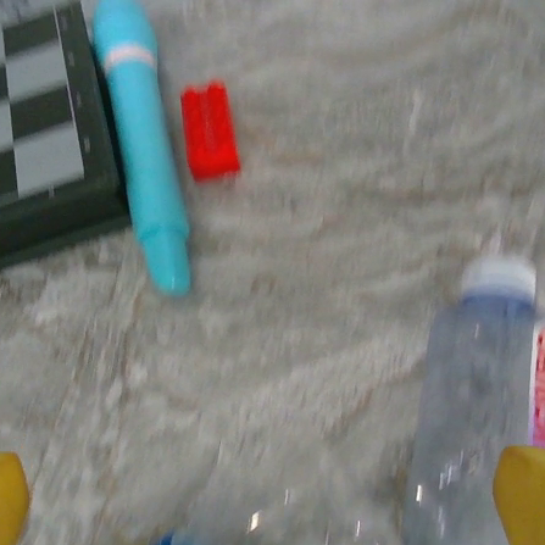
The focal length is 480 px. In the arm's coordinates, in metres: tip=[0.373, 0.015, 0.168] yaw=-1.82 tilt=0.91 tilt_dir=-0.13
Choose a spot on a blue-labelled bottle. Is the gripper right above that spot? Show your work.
Blue-labelled bottle: pixel (513, 352)
Spot straight below the gripper: (309, 503)
Offset right in the image ≈ 0.092 m
Offset up in the image ≈ 0.055 m
Image right, in the arm's axes = (cos(yaw), sin(yaw)) = (cos(-1.82), sin(-1.82)) = (-0.247, -0.969)
Image up, in the arm's axes = (-sin(yaw), cos(yaw)) = (0.969, -0.247)
Move = offset right × image right + offset up × image up = 0.092 × (-0.247, -0.969) + 0.055 × (0.969, -0.247) = (0.031, -0.103) m
Target = tip + move = (0.373, 0.015) + (0.031, -0.103) = (0.404, -0.088) m
Distance to move = √(0.031² + (-0.103)²) = 0.108 m
Lined up (within 0.02 m)? 0.108 ≥ 0.02, so no
